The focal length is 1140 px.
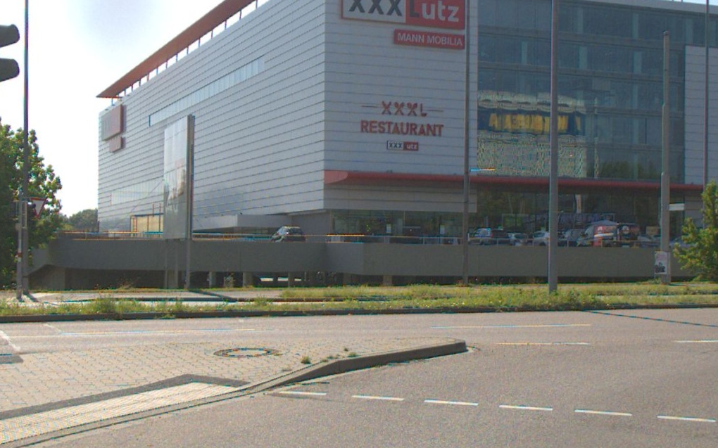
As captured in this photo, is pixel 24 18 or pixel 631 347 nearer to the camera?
pixel 631 347

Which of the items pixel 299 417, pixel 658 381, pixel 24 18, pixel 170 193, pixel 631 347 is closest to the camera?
pixel 299 417

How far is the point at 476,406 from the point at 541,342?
5485 millimetres

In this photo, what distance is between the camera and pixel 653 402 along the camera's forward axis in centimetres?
1056

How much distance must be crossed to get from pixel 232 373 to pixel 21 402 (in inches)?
98.2

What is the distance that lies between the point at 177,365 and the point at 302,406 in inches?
104

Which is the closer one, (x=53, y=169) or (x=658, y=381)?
(x=658, y=381)

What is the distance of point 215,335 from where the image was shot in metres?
16.6

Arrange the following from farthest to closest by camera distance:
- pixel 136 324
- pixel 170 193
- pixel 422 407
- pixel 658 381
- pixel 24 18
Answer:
pixel 170 193 → pixel 24 18 → pixel 136 324 → pixel 658 381 → pixel 422 407

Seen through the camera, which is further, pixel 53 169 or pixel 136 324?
pixel 53 169

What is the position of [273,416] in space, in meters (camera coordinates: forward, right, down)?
(9.52, -0.72, 1.54)

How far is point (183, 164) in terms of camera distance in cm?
4178

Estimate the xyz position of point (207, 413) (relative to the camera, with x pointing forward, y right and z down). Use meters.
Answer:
(9.54, -1.28, 1.52)

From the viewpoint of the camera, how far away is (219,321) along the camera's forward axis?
19876mm

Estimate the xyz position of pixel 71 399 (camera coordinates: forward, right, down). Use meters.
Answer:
(10.07, -2.58, 1.50)

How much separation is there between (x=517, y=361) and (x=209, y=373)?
3.78 m

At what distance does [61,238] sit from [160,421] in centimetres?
4548

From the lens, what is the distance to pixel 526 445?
8517mm

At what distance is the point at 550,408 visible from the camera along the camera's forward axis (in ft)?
33.4

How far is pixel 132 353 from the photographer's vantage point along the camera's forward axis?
12939mm

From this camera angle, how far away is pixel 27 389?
1068 centimetres

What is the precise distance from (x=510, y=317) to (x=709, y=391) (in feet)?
32.2

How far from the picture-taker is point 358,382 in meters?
11.4
